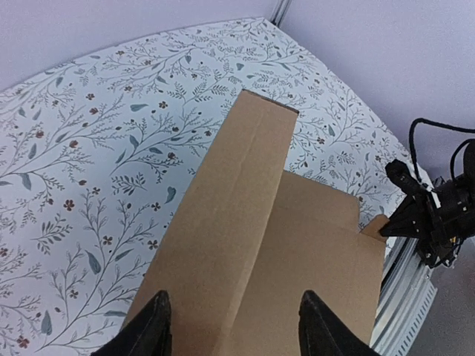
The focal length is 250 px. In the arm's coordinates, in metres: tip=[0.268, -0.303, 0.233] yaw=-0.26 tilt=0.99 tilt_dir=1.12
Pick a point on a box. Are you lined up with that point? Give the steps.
Box: pixel (257, 235)
Where the gripper would land if it went straight down: (215, 305)
Error right in the image ≈ 0.026 m
Error up in the image ≈ 0.044 m
Image right, in the arm's axes = (cos(yaw), sin(yaw)) = (cos(-0.26), sin(-0.26)) = (0.966, -0.257)
Image up, in the arm's axes = (-sin(yaw), cos(yaw)) = (0.257, 0.966)
Move = error right * image right + error up * image up = 0.026 * (0.966, -0.257) + 0.044 * (0.257, 0.966) = (0.036, 0.036) m
Goal = tip + move = (0.268, -0.303) + (0.036, 0.036) = (0.304, -0.267) m
Length of the move = sqrt(0.036^2 + 0.036^2) = 0.051 m
Lined up (within 0.02 m)? 0.051 >= 0.02, so no
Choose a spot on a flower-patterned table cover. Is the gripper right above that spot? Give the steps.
Flower-patterned table cover: pixel (107, 133)
Where the gripper would land if it went straight down: (215, 305)
Error right in the image ≈ -0.151 m
Error up in the image ≈ 0.246 m
Image right, in the arm's axes = (cos(yaw), sin(yaw)) = (cos(-0.26), sin(-0.26)) = (0.966, -0.257)
Image up, in the arm's axes = (-sin(yaw), cos(yaw)) = (0.257, 0.966)
Move = error right * image right + error up * image up = -0.151 * (0.966, -0.257) + 0.246 * (0.257, 0.966) = (-0.083, 0.276) m
Goal = tip + move = (0.268, -0.303) + (-0.083, 0.276) = (0.185, -0.027) m
Length of the move = sqrt((-0.083)^2 + 0.276^2) = 0.288 m
Lined up (within 0.02 m)? 0.288 >= 0.02, so no
